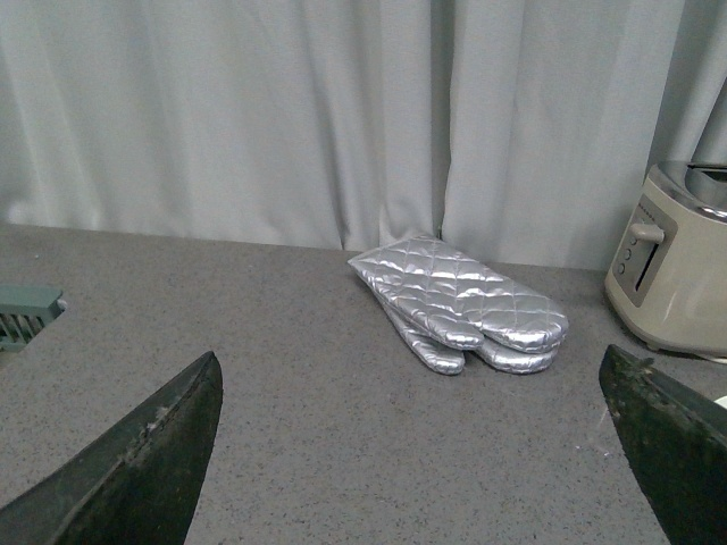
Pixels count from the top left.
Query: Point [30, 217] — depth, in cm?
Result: Maybe 74.8cm.
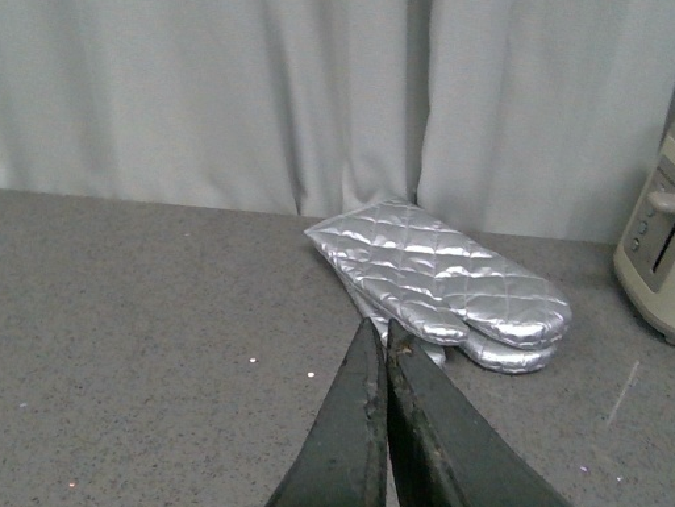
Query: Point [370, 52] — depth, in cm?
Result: Maybe 54.3cm.
